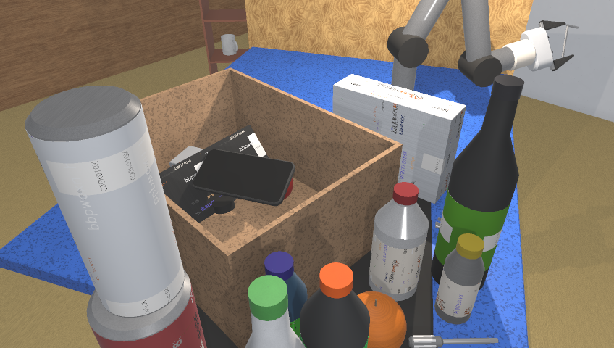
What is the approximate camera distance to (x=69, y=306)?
1640mm

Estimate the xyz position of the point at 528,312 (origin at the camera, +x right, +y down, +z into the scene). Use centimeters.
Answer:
(79.4, 49.5, 159.1)

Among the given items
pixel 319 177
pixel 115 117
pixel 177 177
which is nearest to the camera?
pixel 115 117

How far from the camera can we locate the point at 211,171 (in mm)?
635

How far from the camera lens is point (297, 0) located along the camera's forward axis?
1304 mm

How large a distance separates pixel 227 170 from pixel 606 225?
1.962m

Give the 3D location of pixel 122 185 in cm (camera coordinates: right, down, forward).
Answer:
(-9.2, 0.6, 21.9)

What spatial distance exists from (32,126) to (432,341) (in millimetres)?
494

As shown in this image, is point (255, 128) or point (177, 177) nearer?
point (177, 177)

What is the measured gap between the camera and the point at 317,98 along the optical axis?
1.125 meters

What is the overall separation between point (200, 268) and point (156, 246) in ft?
0.959

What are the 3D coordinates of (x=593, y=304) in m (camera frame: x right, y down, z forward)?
(1.041, 0.475, 1.613)

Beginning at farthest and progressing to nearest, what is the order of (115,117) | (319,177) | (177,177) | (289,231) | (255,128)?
(255,128), (319,177), (177,177), (289,231), (115,117)

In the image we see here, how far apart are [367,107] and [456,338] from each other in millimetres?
392

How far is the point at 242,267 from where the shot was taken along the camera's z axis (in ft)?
1.561

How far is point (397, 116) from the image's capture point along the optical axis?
737 millimetres

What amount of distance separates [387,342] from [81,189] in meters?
0.394

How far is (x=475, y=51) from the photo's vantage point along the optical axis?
3.123 ft

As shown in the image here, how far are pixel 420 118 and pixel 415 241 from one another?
0.800 ft

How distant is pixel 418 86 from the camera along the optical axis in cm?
117.3

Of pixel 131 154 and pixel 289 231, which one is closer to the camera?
pixel 131 154

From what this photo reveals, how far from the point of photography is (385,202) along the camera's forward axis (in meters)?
0.657

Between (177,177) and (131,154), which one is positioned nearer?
(131,154)
